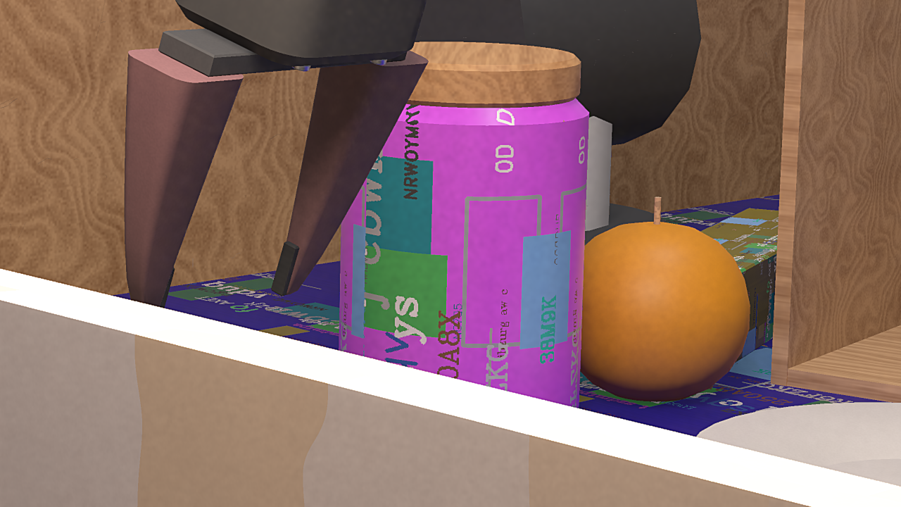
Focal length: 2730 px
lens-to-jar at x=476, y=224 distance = 929mm
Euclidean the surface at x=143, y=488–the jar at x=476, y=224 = 417mm
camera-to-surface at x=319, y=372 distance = 489mm
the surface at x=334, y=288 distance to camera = 1244mm
